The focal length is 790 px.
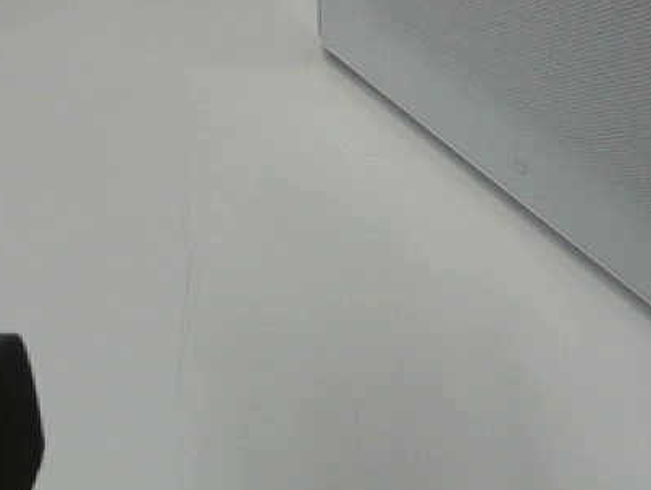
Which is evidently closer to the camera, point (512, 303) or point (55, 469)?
point (55, 469)

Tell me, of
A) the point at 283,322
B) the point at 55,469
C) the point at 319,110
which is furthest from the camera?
the point at 319,110

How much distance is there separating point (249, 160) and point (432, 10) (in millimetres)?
147

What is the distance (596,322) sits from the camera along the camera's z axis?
420mm

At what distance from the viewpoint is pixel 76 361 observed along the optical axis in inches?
16.34

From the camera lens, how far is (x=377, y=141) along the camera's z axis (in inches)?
19.71

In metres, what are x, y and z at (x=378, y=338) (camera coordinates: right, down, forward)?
(0.028, 0.048, 0.418)

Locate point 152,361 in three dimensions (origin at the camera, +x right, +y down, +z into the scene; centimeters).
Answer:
(-8.7, 5.8, 41.4)

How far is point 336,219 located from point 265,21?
190mm

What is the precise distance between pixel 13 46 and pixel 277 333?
30.3 centimetres

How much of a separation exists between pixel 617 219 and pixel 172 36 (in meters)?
0.34

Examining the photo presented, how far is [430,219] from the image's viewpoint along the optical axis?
0.46 metres

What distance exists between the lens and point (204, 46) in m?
0.56

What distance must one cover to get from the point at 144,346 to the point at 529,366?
19.6 cm

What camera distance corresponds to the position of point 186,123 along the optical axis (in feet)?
1.69

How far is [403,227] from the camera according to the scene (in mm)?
461

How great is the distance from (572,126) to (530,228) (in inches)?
3.39

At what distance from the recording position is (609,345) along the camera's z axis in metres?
0.41

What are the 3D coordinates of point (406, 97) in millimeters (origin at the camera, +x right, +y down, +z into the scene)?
(51, -93, 495)

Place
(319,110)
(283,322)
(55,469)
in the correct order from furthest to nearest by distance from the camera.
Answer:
(319,110) > (283,322) > (55,469)

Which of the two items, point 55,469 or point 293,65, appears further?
point 293,65

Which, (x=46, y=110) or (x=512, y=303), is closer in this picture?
(x=512, y=303)

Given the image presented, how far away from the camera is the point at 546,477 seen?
0.37 m
